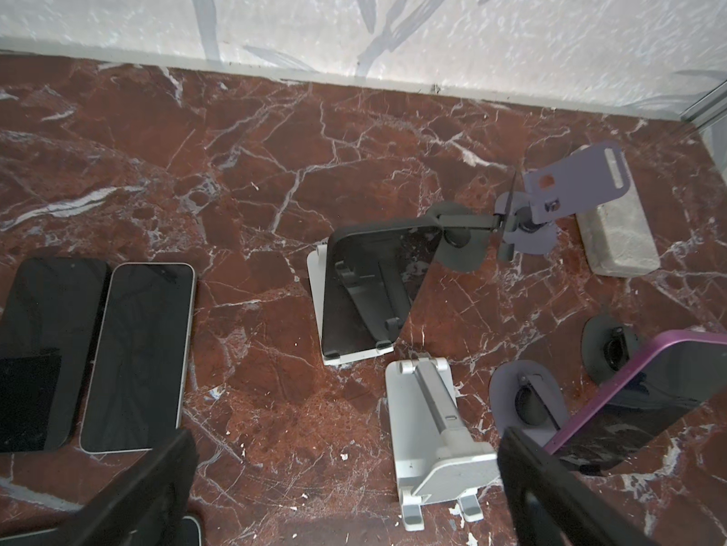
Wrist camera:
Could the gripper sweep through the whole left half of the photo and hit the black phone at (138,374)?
yes
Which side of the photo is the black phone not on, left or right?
right
